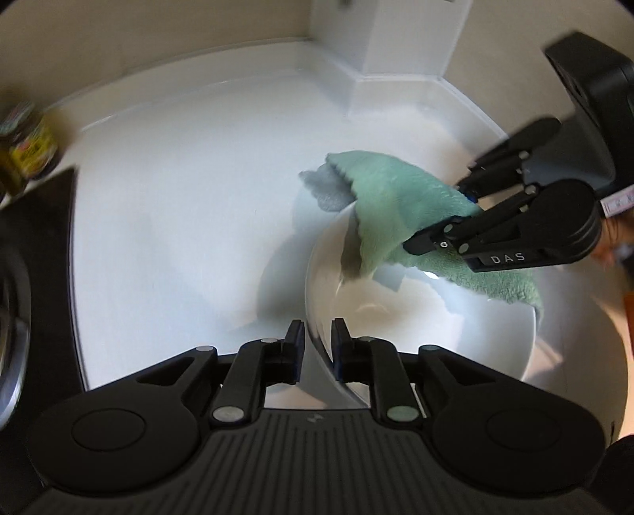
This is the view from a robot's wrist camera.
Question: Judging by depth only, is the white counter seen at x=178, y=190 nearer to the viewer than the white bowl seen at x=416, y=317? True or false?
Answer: false

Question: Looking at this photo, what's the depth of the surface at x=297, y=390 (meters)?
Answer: About 0.220 m from the camera.

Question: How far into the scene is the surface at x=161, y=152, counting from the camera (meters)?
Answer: Looks like 0.335 m.

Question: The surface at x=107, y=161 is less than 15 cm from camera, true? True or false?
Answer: false

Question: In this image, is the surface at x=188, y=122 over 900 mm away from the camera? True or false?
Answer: false

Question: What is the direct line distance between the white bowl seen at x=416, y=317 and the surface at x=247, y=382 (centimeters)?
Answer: ~19.5 cm

